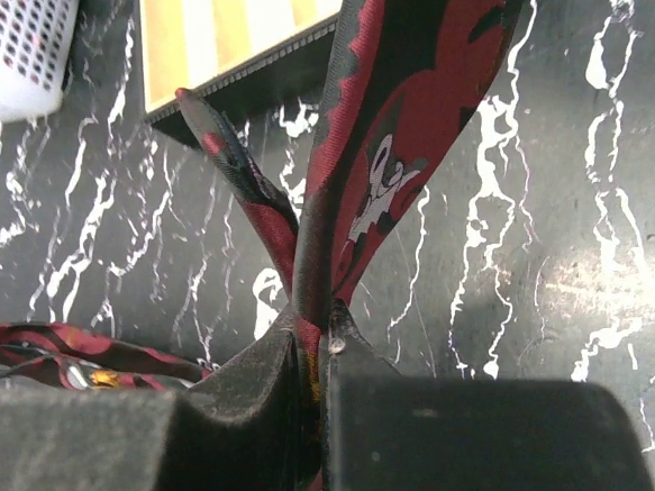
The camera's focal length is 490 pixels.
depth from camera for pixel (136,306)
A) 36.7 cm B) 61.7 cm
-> A
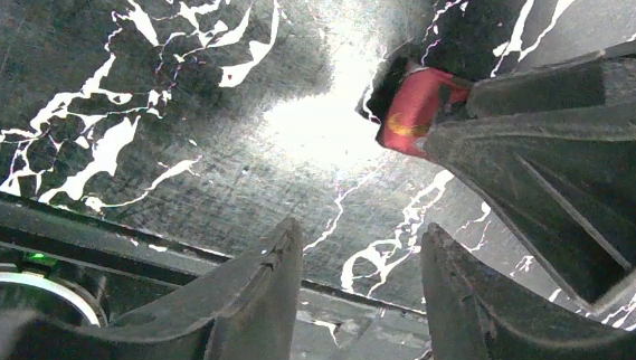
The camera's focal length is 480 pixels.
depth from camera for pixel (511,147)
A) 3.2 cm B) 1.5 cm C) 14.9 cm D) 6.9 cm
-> C
